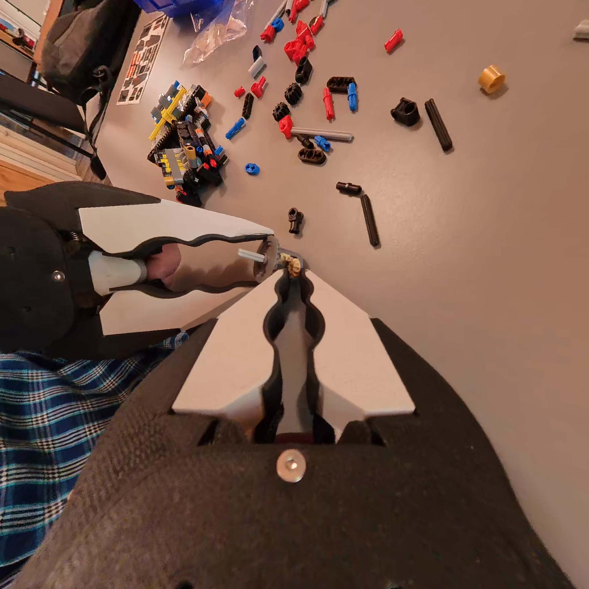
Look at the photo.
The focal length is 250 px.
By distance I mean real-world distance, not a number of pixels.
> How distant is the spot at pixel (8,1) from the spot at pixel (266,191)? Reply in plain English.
Close to 8991 mm.
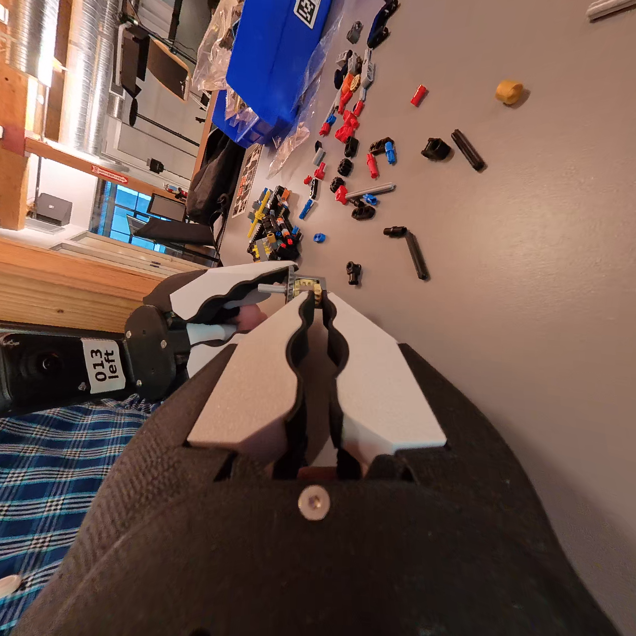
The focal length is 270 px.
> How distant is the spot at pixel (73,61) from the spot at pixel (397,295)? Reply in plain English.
Close to 7610 mm.
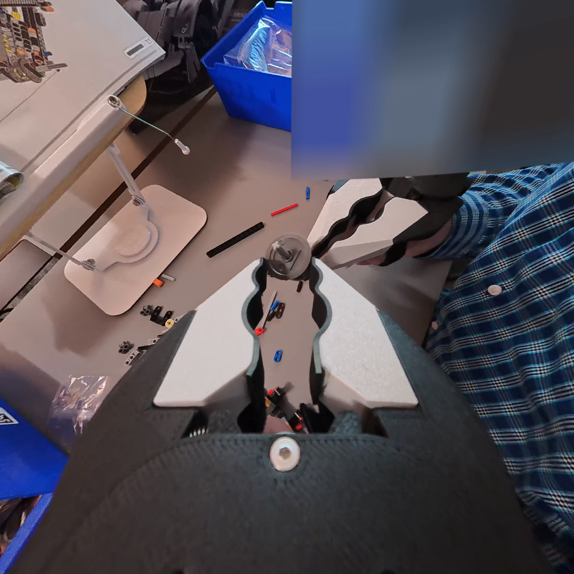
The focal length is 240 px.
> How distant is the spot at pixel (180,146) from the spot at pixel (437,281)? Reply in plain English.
Close to 395 mm.
